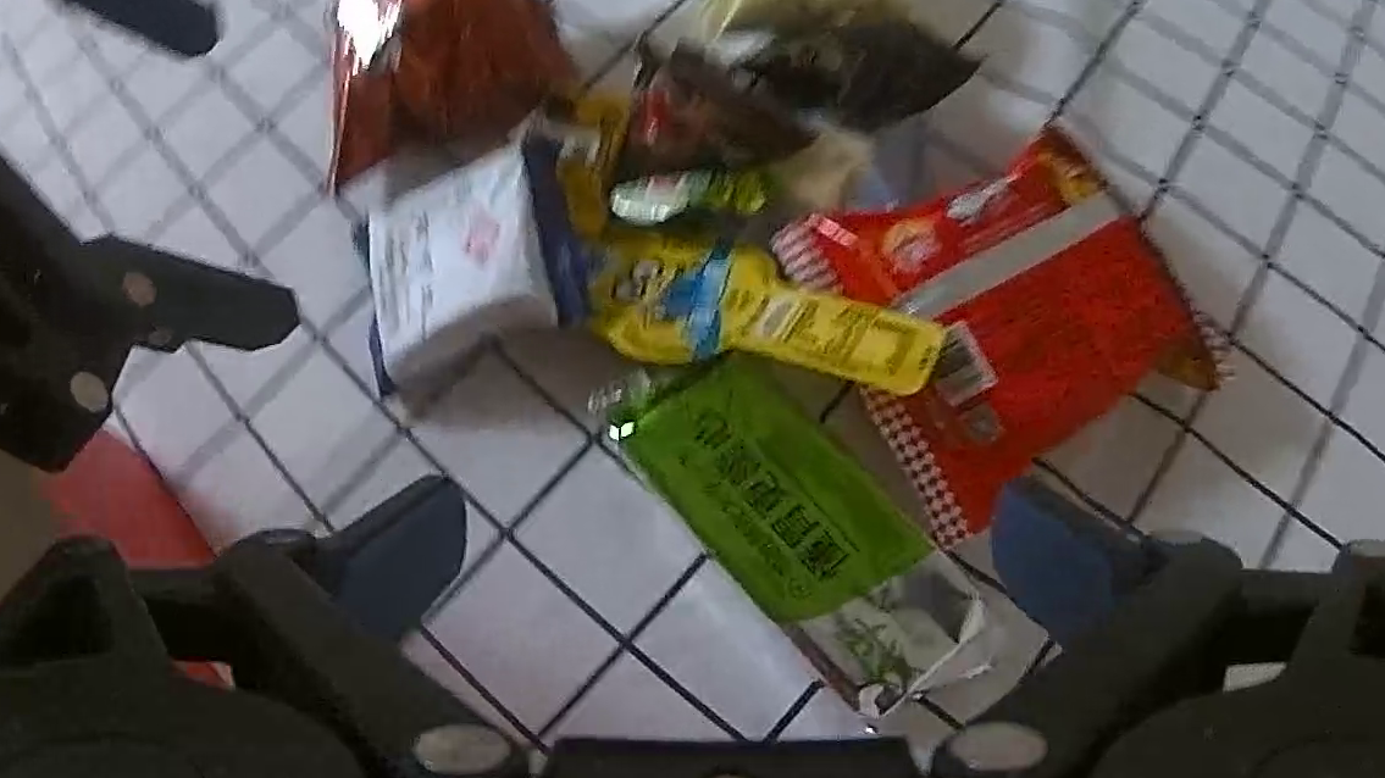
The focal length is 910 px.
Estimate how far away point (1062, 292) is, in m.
0.24
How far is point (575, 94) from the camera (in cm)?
29.3
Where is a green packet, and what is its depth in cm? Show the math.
Location: (766, 496)
Edge pixels: (739, 582), (863, 468)
Apparent size = √((863 - 739)² + (582 - 468)²) = 168 px
Physical size ≈ 4.4 cm
Depth = focal length · physical size / apparent size = 910 · 4.4 / 168 = 23.8 cm
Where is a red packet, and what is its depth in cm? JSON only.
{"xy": [1023, 314], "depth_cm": 24.0}
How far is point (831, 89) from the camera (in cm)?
27.9
